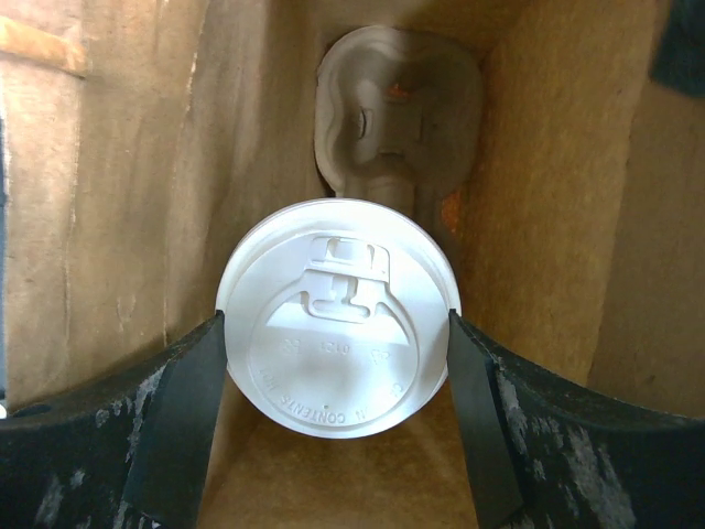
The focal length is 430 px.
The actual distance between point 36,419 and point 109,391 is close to 0.7 inches.
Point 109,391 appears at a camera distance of 3.3 inches.
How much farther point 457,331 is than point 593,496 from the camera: 2.7 inches.
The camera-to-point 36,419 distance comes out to 2.6 inches.
